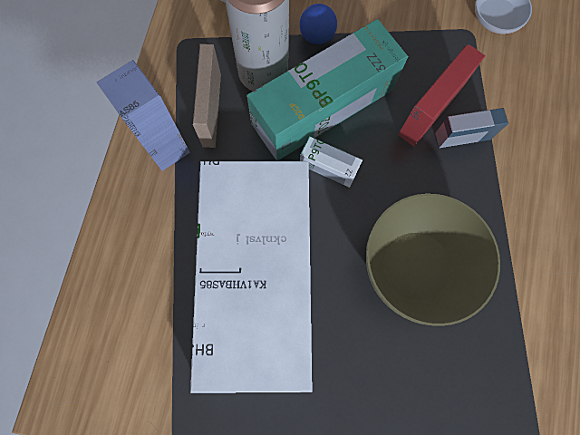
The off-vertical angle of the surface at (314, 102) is 90°.
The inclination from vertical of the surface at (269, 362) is 90°.
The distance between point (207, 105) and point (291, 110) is 3.1 inches.
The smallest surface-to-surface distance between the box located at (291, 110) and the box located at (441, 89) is 1.4 inches.
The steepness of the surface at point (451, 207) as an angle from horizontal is 80°.
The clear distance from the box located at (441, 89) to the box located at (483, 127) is 0.3 inches.
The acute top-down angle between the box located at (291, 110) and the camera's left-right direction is 33°.
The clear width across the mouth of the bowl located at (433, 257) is 4.3 inches.
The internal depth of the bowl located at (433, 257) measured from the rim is 2.0 inches.
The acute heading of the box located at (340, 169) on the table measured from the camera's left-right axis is 25°.
